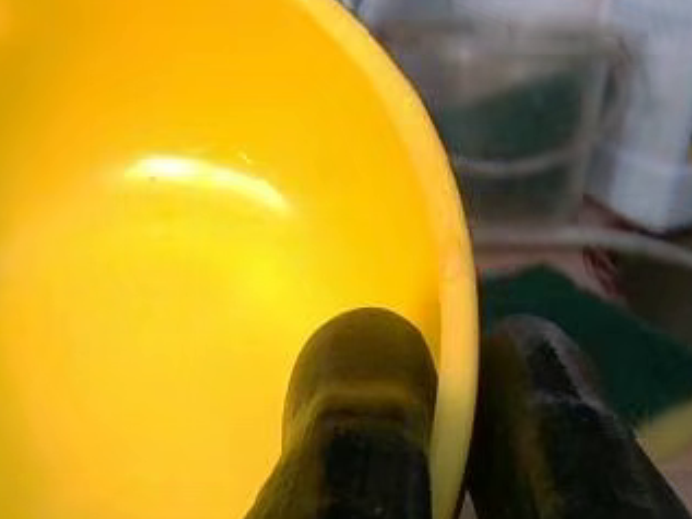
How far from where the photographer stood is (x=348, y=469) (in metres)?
0.07

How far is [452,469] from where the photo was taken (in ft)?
0.25

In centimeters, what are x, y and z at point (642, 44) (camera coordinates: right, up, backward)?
(14.4, 10.4, -42.3)

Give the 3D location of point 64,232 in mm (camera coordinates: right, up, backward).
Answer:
(-47, 5, -150)

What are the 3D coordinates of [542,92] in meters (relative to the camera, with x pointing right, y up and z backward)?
(0.088, 0.075, -0.393)

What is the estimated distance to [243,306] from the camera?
0.454 feet

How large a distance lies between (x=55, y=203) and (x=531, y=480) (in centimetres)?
10.6

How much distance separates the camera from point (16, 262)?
150 millimetres

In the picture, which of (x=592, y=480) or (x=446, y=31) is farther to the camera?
(x=446, y=31)

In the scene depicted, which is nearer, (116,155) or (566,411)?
(566,411)

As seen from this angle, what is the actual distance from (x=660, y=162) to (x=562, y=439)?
0.40 meters

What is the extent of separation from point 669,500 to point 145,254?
0.10m

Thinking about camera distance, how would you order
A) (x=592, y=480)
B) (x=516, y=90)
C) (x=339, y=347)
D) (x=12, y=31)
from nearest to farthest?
(x=592, y=480)
(x=339, y=347)
(x=12, y=31)
(x=516, y=90)

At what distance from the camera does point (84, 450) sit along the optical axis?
14.1 cm

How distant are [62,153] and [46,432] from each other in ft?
0.15

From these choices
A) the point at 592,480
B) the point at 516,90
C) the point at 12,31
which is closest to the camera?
the point at 592,480

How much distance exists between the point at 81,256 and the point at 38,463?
0.114ft

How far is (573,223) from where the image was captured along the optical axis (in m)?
0.44

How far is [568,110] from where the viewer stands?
1.321 feet

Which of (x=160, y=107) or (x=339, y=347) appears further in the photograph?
(x=160, y=107)

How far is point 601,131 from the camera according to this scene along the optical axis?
450 mm

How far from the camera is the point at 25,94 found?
0.14 meters
